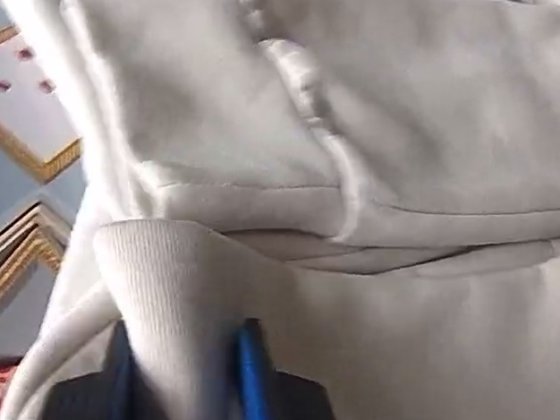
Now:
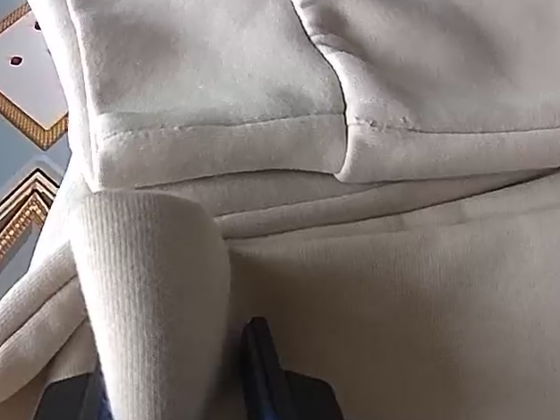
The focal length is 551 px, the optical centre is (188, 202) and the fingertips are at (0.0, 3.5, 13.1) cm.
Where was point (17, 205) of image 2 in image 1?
[18, 238]
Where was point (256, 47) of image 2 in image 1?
[264, 121]
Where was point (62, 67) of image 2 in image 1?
[72, 105]
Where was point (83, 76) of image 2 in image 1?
[107, 119]
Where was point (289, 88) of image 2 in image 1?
[302, 161]
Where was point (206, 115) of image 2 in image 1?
[245, 177]
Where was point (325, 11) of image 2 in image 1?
[317, 96]
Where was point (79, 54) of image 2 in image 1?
[98, 96]
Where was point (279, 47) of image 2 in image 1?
[286, 124]
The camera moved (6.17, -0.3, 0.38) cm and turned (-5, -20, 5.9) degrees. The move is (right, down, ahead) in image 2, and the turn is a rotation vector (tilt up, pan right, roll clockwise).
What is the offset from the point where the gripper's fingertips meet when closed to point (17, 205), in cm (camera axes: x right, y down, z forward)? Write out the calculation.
Same point in image 1: (18, 238)
Lens distortion: small
Corrected for the turn = (18, 238) rotated by (5, 20, -5.9) degrees = (217, 196)
Disparity in x = 217 - 17 = 200 px
Pixels from centre = 217 - 188 = 29 px
Depth = (focal length * move right - pixels from centre * move ahead) / disparity = (551 * 6.17 - 29 * 0.38) / 200 = (3399.67 - 11.02) / 200 = 3388.65 / 200 = 16.9 cm
Right of the camera ≈ -5.4 cm
Down from the camera ≈ 0.1 cm
Offset = (right, down, depth) - fingertips = (-5.4, 0.1, 16.9) - (0.0, 3.5, 13.1) = (-5.4, -3.4, 3.8) cm
Between the fingers? no
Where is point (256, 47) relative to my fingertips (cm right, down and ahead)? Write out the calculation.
Same point in image 1: (264, 121)
Lens distortion: small
Corrected for the turn = (264, 121) rotated by (5, 20, -5.9) degrees = (469, 39)
Disparity in x = 469 - 256 = 213 px
Pixels from centre = 469 - 188 = 281 px
Depth = (focal length * move right - pixels from centre * move ahead) / disparity = (551 * 6.17 - 281 * 0.38) / 213 = (3399.67 - 106.78) / 213 = 3292.89 / 213 = 15.5 cm
Right of the camera ≈ 2.0 cm
Down from the camera ≈ -4.5 cm
Offset = (right, down, depth) - fingertips = (2.0, -4.5, 15.5) - (0.0, 3.5, 13.1) = (2.0, -8.0, 2.4) cm
Between the fingers? no
